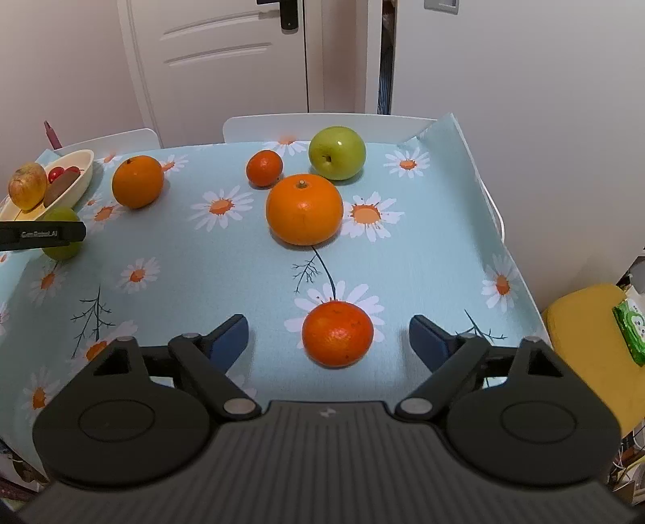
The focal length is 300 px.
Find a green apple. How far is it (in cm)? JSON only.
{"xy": [337, 152], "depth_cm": 26.5}
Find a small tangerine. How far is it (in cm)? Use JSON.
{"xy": [338, 333], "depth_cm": 14.8}
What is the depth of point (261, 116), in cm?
33.4
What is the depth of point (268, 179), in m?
0.280
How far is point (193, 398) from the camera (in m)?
0.056
